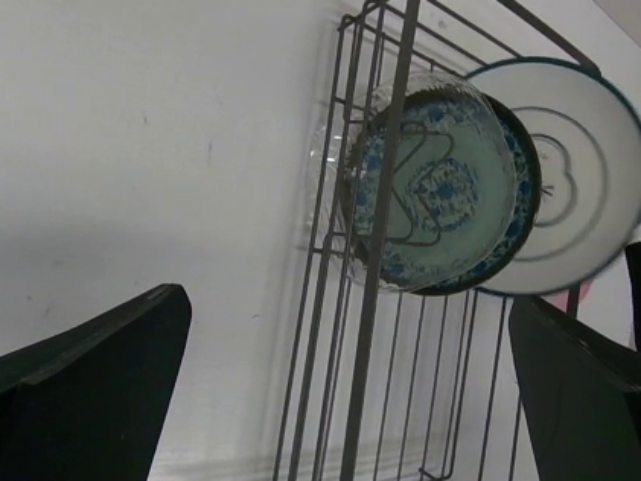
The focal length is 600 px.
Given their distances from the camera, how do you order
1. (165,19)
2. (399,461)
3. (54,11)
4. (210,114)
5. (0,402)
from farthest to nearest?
(399,461)
(210,114)
(165,19)
(54,11)
(0,402)

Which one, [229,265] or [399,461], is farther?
[399,461]

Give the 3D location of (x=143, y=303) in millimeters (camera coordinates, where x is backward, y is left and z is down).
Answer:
(-133, 38, 14)

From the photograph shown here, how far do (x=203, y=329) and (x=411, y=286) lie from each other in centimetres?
14.0

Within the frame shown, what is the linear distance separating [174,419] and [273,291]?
106 mm

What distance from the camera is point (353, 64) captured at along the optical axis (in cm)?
45.6

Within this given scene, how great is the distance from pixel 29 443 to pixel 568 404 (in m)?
0.086

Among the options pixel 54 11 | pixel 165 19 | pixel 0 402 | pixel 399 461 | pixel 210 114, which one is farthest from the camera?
pixel 399 461

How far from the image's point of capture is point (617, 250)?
391 millimetres

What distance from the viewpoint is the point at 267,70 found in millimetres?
416

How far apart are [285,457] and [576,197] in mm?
285

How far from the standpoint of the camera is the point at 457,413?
581 millimetres

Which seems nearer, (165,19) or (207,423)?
(165,19)

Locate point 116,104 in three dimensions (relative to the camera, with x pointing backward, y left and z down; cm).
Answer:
(-35.2, 11.6, -7.8)

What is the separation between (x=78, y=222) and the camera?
34.3 centimetres

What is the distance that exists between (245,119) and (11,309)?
0.597 feet

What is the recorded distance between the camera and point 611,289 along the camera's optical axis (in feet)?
2.629

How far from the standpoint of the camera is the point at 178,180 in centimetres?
38.0

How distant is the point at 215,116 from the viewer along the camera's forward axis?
39.2 cm

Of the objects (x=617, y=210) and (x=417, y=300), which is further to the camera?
(x=417, y=300)

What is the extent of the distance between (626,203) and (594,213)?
0.89 inches

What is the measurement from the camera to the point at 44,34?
32.5 centimetres

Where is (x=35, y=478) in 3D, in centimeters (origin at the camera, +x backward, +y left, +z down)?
(-8.9, 4.0, 3.4)
